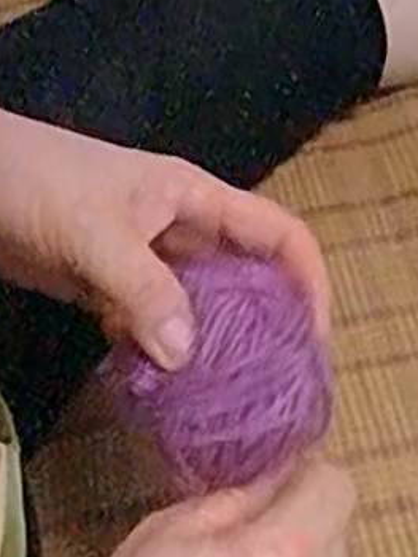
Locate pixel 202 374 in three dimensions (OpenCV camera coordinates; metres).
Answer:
(-0.002, 0.030, 0.323)

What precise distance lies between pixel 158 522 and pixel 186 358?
0.185 ft

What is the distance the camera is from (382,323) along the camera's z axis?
552 mm

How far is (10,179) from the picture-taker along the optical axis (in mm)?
338

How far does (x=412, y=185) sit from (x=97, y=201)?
31.0 centimetres

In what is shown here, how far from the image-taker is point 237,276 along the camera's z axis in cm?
34.3

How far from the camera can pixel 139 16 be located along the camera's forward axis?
553 mm

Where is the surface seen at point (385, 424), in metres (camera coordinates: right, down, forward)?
(0.087, 0.071, 0.512)

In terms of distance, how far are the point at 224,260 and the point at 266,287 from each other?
19 mm

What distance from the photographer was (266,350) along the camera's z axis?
32.7 centimetres

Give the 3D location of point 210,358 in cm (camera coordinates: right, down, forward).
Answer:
(0.0, 2.5, 32.5)

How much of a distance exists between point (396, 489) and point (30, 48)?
0.985 feet

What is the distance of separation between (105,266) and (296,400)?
0.243 feet

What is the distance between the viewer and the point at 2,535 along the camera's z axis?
15.29 inches

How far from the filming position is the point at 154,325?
326mm

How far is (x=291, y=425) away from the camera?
1.071 feet

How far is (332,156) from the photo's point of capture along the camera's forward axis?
61.5 centimetres
